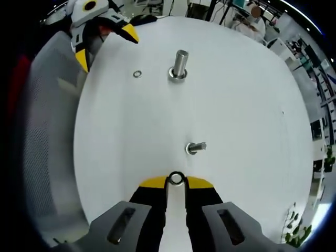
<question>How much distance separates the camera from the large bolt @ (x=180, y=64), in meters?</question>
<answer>Roughly 0.165 m from the viewpoint.</answer>
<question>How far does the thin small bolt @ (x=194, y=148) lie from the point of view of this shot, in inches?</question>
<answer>That's 6.2 in.</answer>
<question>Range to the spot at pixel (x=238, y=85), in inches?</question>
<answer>9.1 in from the camera.</answer>
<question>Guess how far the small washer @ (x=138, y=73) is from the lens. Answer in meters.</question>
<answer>The camera is 0.207 m from the small washer @ (x=138, y=73).</answer>
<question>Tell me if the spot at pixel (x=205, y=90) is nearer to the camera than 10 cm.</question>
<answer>Nope</answer>
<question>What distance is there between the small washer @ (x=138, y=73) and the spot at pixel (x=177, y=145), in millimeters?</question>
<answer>Somewhere around 166 mm.</answer>
